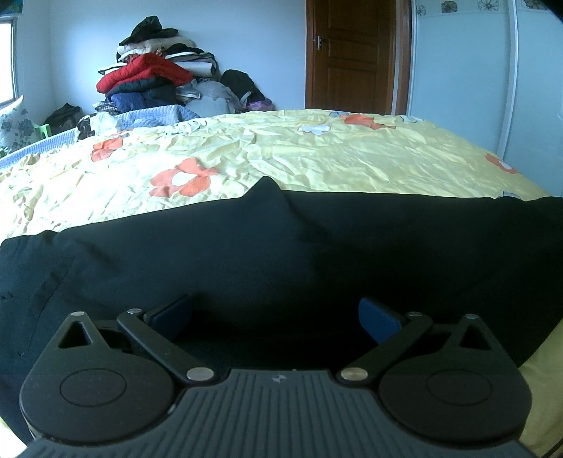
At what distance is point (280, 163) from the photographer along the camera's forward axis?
29.8cm

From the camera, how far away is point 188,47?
1.513 m

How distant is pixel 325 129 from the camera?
1.370 feet

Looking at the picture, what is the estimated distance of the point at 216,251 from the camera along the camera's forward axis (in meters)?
0.169

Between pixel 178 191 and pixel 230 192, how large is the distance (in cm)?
5.9

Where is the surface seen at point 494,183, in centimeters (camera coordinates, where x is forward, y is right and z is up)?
(26.0, 29.8, 7.3)

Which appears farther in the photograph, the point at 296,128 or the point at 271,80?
the point at 271,80

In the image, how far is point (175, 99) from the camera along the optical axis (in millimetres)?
1474

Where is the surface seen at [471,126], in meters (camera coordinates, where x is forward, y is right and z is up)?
(0.771, 0.783, 0.444)

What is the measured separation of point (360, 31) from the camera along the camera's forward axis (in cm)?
166.3

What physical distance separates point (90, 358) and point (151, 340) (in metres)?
0.023

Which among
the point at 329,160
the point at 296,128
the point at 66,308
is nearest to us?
the point at 66,308

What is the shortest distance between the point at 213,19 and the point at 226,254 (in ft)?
7.807

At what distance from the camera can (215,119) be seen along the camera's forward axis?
521 millimetres

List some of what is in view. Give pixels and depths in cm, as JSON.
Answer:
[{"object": "black pants", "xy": [282, 254], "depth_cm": 16.5}, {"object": "brown door", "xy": [355, 53], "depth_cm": 178.4}, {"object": "crumpled yellow sheet", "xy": [317, 148], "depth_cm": 33.4}]

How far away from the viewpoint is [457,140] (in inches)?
16.18

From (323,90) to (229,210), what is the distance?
2.202 m

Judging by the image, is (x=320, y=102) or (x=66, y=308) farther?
(x=320, y=102)
